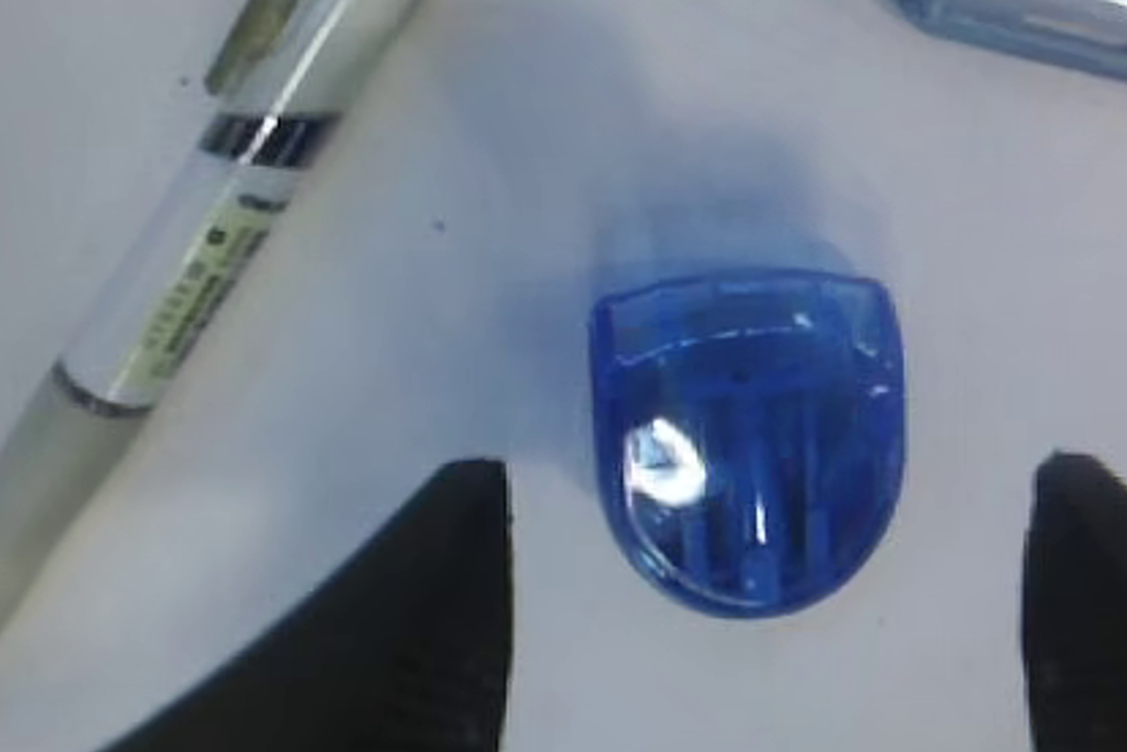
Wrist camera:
> Do you know how wide the blue sharpener near [744, 440] is?
~3.6cm
> Between the blue sharpener near [744, 440] and the pen near [230, 197], what's the distance?
~6.2cm
> Tell me the distance from the camera to the pen near [230, 197].
~14.5cm
